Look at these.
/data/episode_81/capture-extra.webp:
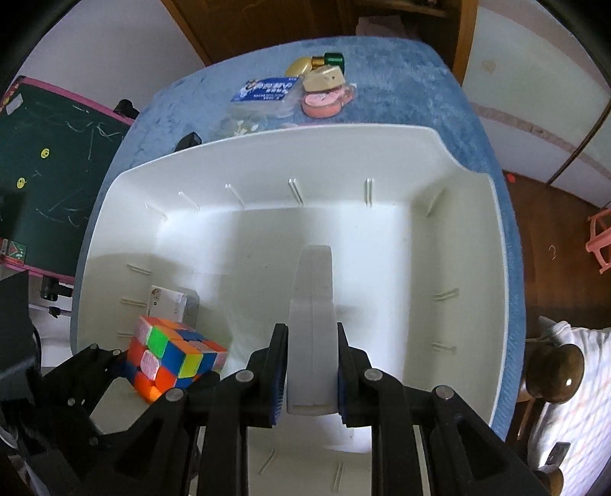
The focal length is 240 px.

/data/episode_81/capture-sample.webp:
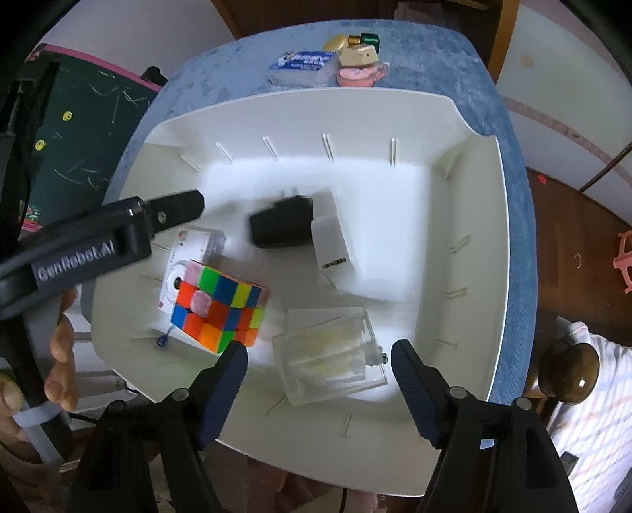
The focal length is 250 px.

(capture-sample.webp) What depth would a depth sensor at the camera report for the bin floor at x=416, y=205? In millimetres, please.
196

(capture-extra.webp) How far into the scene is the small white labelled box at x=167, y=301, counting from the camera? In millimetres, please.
190

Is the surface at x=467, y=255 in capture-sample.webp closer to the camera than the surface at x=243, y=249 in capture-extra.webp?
Yes

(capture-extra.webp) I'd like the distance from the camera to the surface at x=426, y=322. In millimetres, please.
159

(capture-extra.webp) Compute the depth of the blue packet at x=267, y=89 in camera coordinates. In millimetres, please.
217

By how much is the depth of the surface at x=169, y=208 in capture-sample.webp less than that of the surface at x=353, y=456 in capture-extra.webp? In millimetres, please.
34

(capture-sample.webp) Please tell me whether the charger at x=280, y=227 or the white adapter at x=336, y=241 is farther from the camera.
charger

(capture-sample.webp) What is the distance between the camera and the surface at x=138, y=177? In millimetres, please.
197

